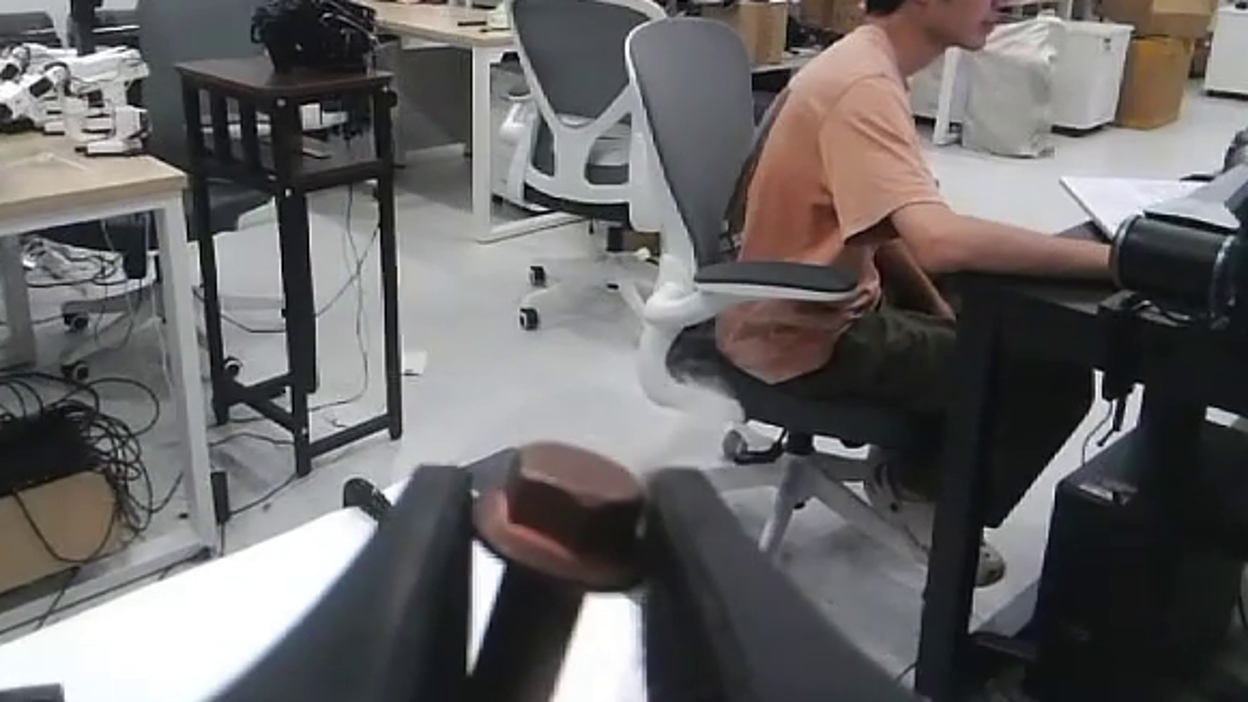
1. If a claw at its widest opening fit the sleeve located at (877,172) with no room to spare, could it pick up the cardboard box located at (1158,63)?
no
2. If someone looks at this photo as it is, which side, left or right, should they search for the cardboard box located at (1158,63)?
right
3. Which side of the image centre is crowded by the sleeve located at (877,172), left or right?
right
